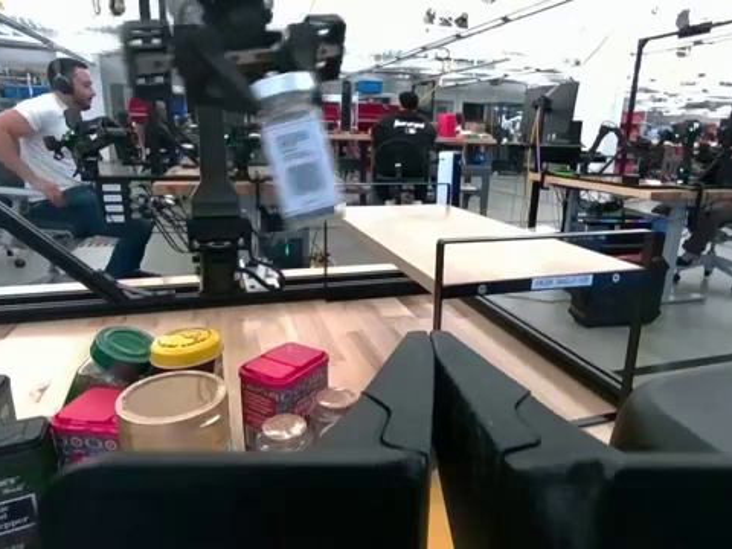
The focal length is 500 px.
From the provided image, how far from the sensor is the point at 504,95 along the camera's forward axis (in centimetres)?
449.9

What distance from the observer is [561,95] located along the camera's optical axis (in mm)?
3602

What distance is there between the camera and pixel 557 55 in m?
4.309

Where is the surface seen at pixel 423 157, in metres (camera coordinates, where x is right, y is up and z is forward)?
(0.396, 0.805, 3.399)

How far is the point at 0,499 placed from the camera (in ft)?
0.961

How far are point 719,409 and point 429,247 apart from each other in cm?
33.8

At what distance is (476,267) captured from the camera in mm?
406

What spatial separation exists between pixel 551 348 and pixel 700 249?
3.259 meters

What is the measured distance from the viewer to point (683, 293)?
3283mm

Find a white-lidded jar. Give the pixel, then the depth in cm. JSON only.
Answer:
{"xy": [295, 151], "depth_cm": 36.6}

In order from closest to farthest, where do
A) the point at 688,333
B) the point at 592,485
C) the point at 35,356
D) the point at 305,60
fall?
the point at 592,485
the point at 305,60
the point at 35,356
the point at 688,333

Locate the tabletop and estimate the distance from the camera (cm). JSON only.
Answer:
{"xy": [354, 327], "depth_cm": 69.3}

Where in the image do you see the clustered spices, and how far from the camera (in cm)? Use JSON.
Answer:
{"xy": [125, 403], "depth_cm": 28.2}

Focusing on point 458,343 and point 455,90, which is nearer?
point 458,343

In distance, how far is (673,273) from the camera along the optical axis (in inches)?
127.47

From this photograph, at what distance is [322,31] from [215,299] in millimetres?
466

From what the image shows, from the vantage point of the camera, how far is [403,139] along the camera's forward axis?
132.79 inches

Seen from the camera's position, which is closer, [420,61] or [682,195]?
[682,195]

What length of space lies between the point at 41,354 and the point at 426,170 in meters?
3.022

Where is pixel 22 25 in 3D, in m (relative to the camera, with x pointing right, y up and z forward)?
(-2.685, 1.951, 3.913)
